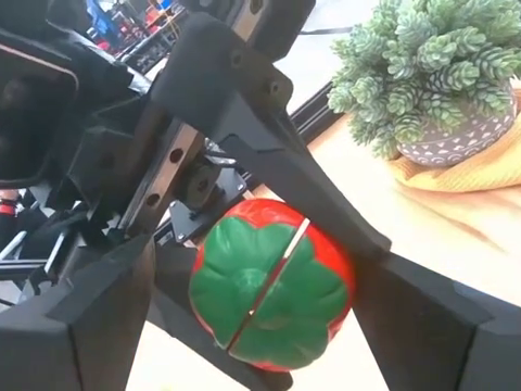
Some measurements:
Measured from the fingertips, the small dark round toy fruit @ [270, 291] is 3 cm away.
